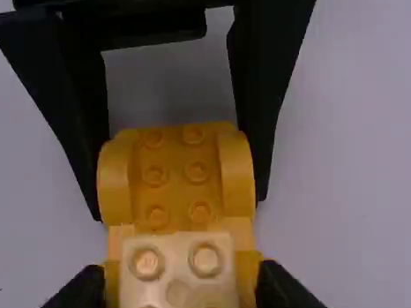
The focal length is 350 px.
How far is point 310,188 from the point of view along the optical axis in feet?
0.50

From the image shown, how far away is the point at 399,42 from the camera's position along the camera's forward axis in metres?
0.19

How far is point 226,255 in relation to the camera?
9.9 cm

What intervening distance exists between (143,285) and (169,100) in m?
0.10

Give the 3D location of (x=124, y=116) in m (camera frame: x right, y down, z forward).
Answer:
(-0.041, -0.019, 0.171)

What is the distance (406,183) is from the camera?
6.00 inches

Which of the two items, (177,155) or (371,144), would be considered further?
(371,144)

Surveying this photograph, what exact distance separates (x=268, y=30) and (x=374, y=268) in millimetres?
97

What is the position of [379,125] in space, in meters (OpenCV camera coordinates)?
(0.081, -0.014, 0.167)

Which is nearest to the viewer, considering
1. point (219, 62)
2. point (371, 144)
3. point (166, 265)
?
point (166, 265)

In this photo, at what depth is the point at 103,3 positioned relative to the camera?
0.373ft

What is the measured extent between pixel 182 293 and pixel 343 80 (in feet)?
0.45

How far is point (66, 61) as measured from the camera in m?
0.11

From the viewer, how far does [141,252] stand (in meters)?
0.10

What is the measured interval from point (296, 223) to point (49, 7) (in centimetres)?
12.0

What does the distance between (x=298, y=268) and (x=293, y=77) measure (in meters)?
0.10

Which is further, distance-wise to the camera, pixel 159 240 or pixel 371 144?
pixel 371 144

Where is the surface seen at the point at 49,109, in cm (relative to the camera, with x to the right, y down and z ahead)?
(-5.4, -1.6, 11.7)

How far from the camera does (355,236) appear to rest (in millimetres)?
141

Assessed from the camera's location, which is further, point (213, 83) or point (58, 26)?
point (213, 83)

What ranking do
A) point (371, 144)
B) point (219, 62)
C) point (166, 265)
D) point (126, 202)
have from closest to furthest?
point (166, 265) < point (126, 202) < point (371, 144) < point (219, 62)

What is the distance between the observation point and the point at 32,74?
110 mm

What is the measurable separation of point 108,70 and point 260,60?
0.329ft
